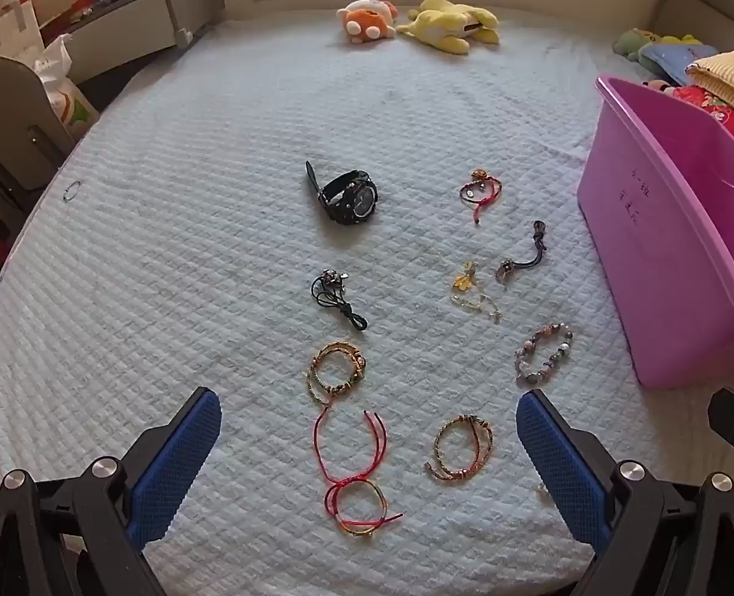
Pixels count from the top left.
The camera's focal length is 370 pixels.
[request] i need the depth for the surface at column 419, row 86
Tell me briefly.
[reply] 63.1 centimetres.
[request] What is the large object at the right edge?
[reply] A pink-purple plastic bin
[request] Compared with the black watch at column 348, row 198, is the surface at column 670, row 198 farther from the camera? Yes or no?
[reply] No.
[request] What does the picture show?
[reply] A gripper is over a pale quilted bed with scattered bracelets, a watch, a plastic bin and some plush toys.
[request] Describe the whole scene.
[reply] Several bracelets, cords and a watch are spread out on a pale quilted bed cover, with the two blue-padded jaws of a gripper in the foreground. A pink-purple plastic bin stands on the right. Plush toys lie at the far end of the bed, and more soft items are piled behind the bin.
